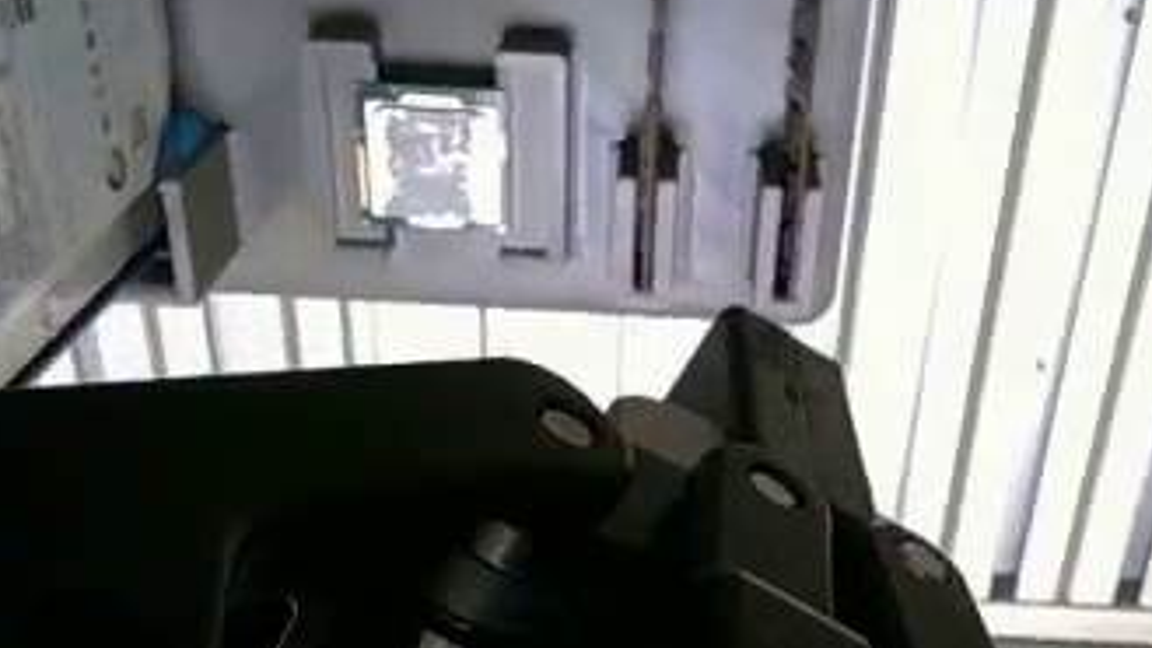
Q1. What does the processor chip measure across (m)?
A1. ~0.036 m

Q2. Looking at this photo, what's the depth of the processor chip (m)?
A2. ~0.342 m

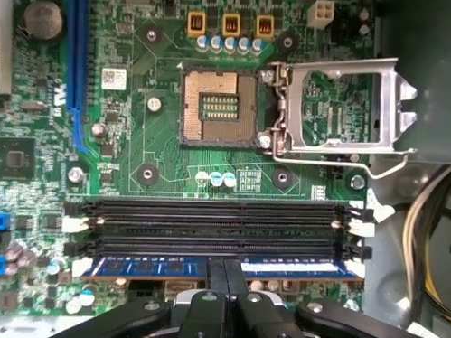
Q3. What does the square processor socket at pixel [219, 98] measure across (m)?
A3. ~0.041 m

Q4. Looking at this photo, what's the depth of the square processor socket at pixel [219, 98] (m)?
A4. ~0.197 m

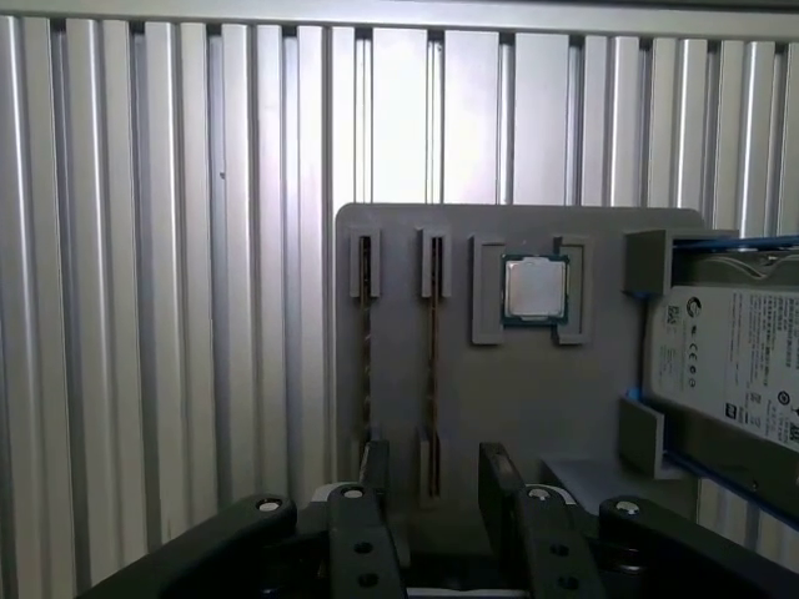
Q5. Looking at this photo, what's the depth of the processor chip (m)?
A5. ~0.260 m

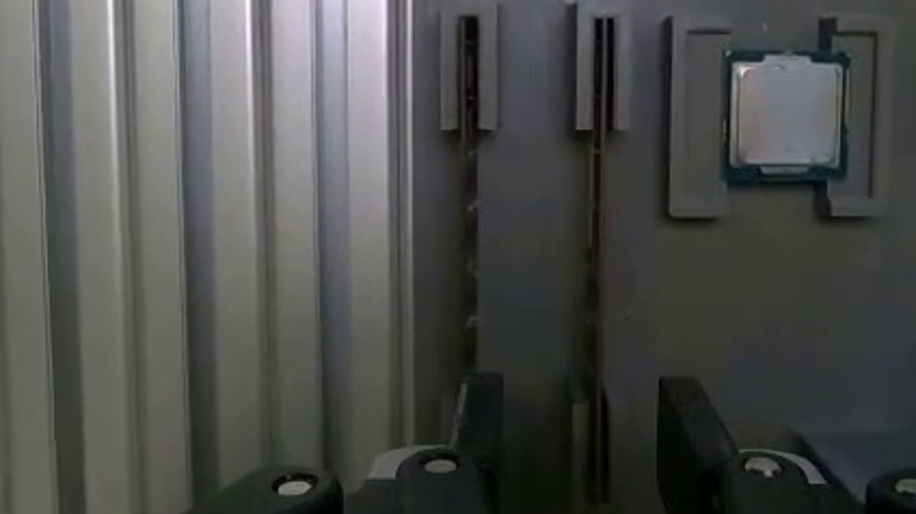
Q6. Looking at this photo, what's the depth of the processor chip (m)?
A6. ~0.239 m

